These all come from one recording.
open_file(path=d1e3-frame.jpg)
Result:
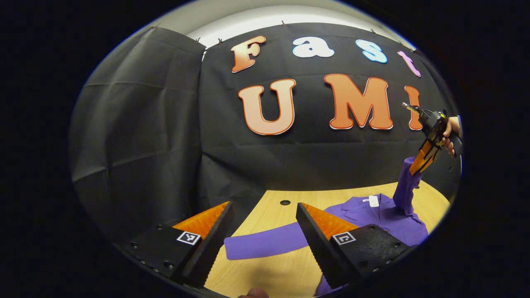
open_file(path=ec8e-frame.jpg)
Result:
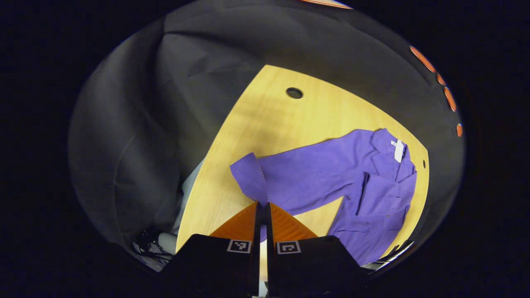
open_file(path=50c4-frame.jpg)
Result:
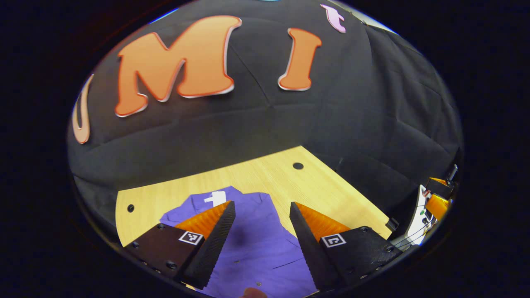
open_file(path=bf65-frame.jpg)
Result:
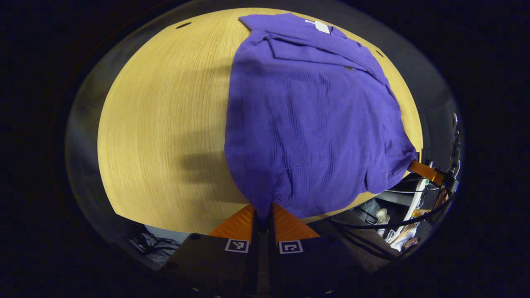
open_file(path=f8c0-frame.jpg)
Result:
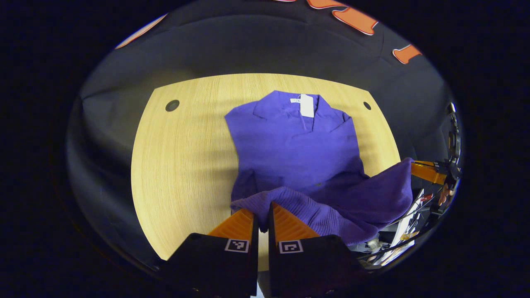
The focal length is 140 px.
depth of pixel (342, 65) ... 35.7 cm
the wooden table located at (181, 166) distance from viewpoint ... 32.5 cm
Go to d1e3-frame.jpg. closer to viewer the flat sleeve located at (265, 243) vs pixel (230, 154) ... the flat sleeve located at (265, 243)
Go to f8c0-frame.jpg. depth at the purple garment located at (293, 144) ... 36.3 cm
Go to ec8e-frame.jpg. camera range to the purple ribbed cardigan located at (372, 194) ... 26.1 cm
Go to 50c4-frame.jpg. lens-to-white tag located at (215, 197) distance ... 44.8 cm
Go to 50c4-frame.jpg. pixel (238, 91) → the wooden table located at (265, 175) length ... 39.6 cm
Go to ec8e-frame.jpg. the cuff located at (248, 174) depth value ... 16.6 cm
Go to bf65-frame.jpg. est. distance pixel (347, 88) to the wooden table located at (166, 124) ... 31.0 cm
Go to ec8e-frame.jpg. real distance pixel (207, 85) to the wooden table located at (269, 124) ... 45.2 cm
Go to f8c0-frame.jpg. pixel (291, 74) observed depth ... 47.5 cm
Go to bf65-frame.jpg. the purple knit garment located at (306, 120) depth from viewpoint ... 17.5 cm
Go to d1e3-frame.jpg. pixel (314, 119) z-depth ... 61.3 cm
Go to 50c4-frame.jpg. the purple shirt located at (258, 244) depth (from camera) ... 29.0 cm
